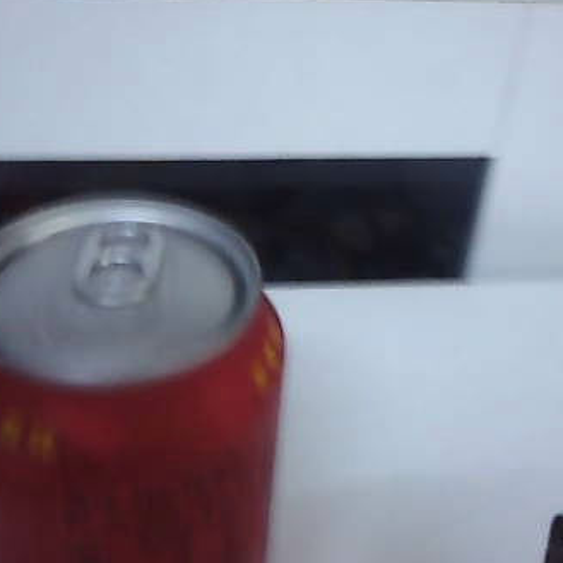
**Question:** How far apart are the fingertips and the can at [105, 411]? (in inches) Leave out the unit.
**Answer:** 1.2

